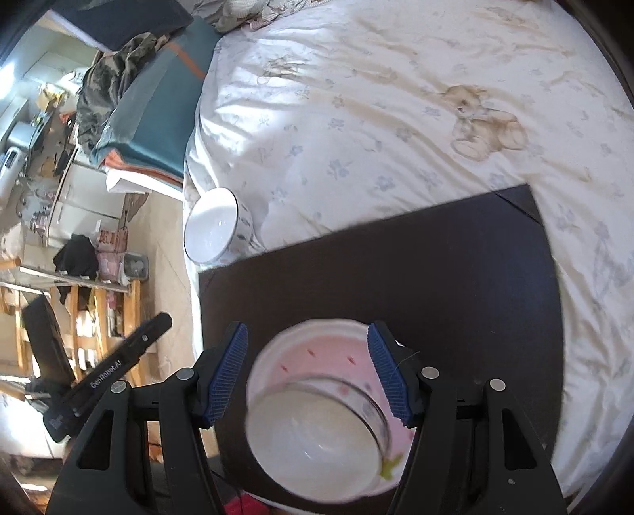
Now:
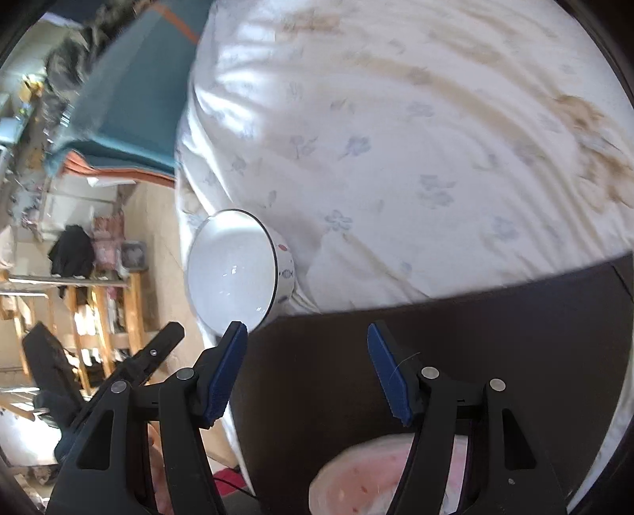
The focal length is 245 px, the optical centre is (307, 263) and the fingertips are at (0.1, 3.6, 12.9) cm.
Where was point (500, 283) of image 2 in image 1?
[379, 215]
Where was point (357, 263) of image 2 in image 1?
[289, 217]
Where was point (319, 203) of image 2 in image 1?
[270, 185]
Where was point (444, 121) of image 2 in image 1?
[349, 127]
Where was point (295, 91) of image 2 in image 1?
[263, 120]
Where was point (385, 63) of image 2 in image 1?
[320, 96]
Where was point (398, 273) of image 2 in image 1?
[313, 219]
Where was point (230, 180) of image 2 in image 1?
[219, 178]
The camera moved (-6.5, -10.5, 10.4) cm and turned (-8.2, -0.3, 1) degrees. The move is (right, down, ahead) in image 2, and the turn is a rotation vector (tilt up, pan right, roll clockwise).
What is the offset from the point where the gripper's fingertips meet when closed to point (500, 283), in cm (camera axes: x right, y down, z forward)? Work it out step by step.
Match in image 1: (379, 215)
Lens distortion: too large to triangulate
Estimated depth ≈ 14.4 cm
Right of the camera ≈ 14.8 cm
Down from the camera ≈ 1.5 cm
From the fingertips = (right, down, depth) − fingertips = (14.8, 1.5, 14.4) − (0.1, 3.6, 12.9) = (14.7, -2.1, 1.5) cm
Between the fingers? no
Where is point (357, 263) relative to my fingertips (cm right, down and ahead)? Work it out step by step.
Match in image 1: (289, 217)
Lens distortion: small
With the camera's turn undone = (289, 217) rotated by (8.2, 0.3, -1) degrees = (288, 180)
Shift in y = 180 − 263 = -83 px
Pixels from centre = 180 − 263 = -83 px
Depth = (focal length × move down − pixels from centre × move ahead) / shift = (245 × (-10.5) − (-83) × 10.4) / (-83) = (-2572.5 − (-863.2)) / (-83) = -1709.3 / (-83) = 20.6 cm
Right of the camera = (x − centre x) × depth / focal length = (357 − 307) × 20.6 / 245 = 4.2 cm
Down from the camera = (y − centre y) × depth / focal length = (263 − 263) × 20.6 / 245 = 0.0 cm
From the fingertips = (right, down, depth) − fingertips = (4.2, 0.0, 20.6) − (0.1, 3.6, 12.9) = (4.1, -3.6, 7.7) cm
Between the fingers? no
